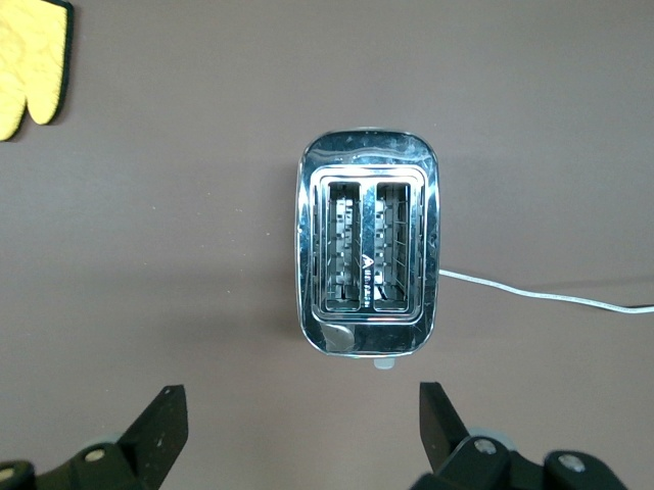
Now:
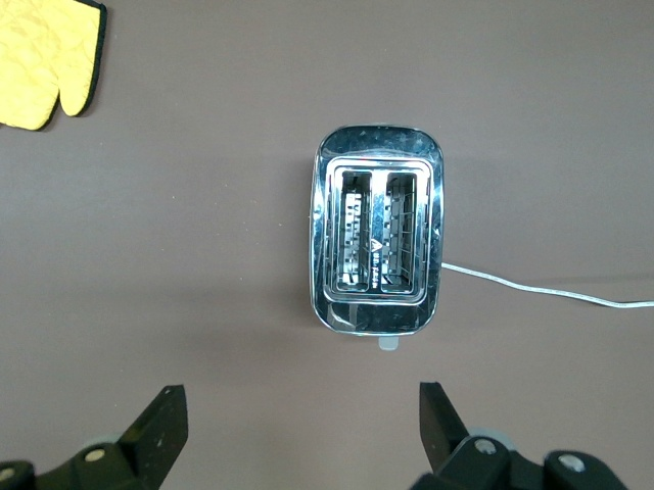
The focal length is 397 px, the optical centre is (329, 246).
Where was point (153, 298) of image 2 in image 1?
[137, 315]
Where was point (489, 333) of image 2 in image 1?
[492, 342]
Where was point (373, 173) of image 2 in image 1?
[362, 182]
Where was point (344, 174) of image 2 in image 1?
[331, 183]
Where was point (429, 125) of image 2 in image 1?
[423, 123]
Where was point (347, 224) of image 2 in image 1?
[338, 233]
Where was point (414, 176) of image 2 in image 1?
[407, 184]
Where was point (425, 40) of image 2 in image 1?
[417, 32]
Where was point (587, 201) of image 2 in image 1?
[593, 200]
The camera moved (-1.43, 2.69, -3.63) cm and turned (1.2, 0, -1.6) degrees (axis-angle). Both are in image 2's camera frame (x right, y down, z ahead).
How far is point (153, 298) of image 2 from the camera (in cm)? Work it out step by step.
Same point in image 1: (137, 315)
Lens distortion: small
Without the rotation = (137, 315) rotated by (-1.2, 0, 1.6) degrees = (134, 318)
Shift in y = 318 - 298 = 20 px
Pixels from centre = 318 - 246 = 72 px
Depth = (focal length * move down - pixels from centre * move ahead) / shift = (397 * 2.69 - 72 * (-3.63)) / 20 = (1067.93 - (-261.36)) / 20 = 1329.29 / 20 = 66.5 cm
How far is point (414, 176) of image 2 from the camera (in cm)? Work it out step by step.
Same point in image 1: (407, 184)
Lens distortion: small
Without the rotation = (407, 184) rotated by (-1.2, 0, 1.6) degrees = (408, 195)
Shift in y = 195 - 176 = 19 px
Pixels from centre = 195 - 246 = -51 px
Depth = (focal length * move down - pixels from centre * move ahead) / shift = (397 * 2.69 - (-51) * (-3.63)) / 19 = (1067.93 - 185.13) / 19 = 882.8 / 19 = 46.5 cm
